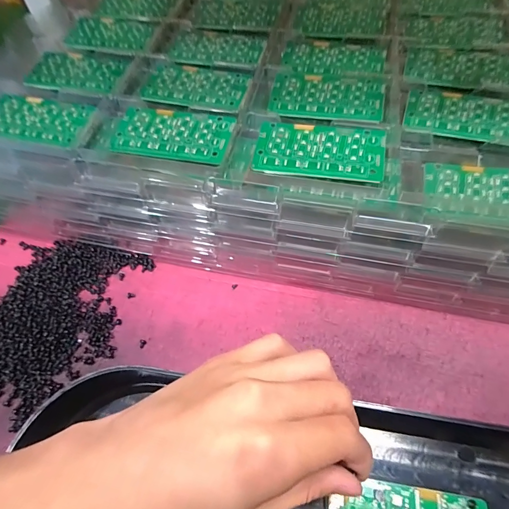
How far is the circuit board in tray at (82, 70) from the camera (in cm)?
32.0
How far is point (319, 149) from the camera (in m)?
0.26
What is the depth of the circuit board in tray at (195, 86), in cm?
30.8
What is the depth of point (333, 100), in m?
0.29
